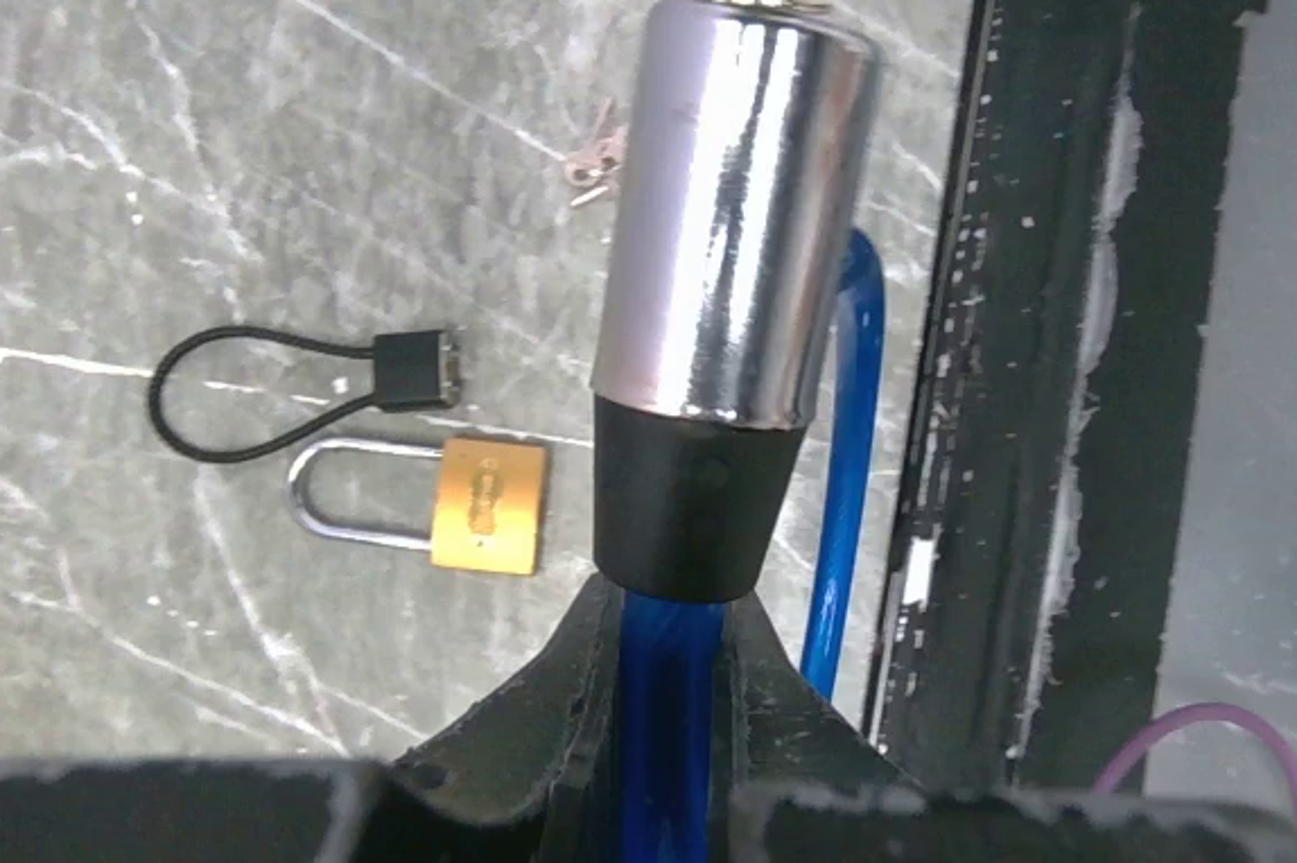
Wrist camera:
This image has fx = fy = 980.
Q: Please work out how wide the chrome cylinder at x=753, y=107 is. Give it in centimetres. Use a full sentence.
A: The breadth of the chrome cylinder at x=753, y=107 is about 2.4 centimetres.
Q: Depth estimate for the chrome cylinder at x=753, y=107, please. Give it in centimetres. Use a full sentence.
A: Looking through the camera, the chrome cylinder at x=753, y=107 is about 9.6 centimetres away.
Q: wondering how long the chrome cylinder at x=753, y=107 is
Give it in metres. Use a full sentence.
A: The physical length of the chrome cylinder at x=753, y=107 comes to roughly 0.041 metres.
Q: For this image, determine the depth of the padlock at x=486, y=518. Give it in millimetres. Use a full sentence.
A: From where the picture was taken, the padlock at x=486, y=518 is about 423 millimetres away.
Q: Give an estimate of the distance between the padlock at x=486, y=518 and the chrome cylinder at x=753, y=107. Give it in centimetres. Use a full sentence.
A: Measured point to point, the padlock at x=486, y=518 and the chrome cylinder at x=753, y=107 are 34.7 centimetres apart.
